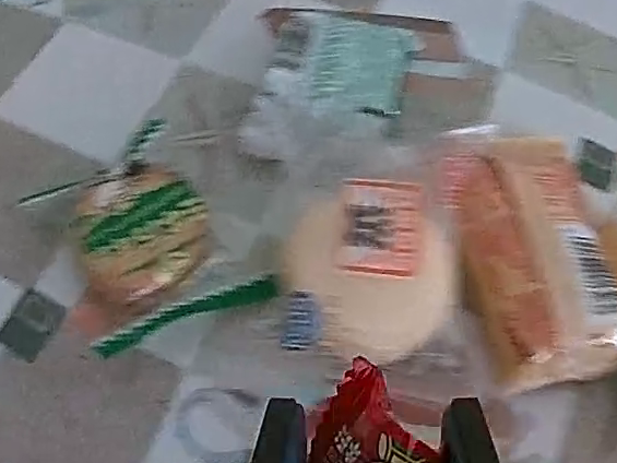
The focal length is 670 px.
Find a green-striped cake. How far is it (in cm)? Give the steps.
Pixel: (141, 235)
Opposite edges: (82, 272), (199, 195)
Apparent size = sqrt((199 - 82)^2 + (272 - 195)^2) = 140 px
Actual size ≈ 4.9 cm
Distance from the camera = focal length * actual size / apparent size = 670 * 4.9 / 140 = 23.5 cm
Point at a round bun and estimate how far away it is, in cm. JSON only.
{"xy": [370, 273], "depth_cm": 20.2}
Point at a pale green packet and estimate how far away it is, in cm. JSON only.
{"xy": [332, 71], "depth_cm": 25.6}
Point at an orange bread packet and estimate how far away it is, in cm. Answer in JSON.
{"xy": [534, 262], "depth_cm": 22.8}
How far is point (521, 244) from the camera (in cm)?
23.1
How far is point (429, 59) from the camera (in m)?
0.302
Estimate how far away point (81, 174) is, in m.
0.250
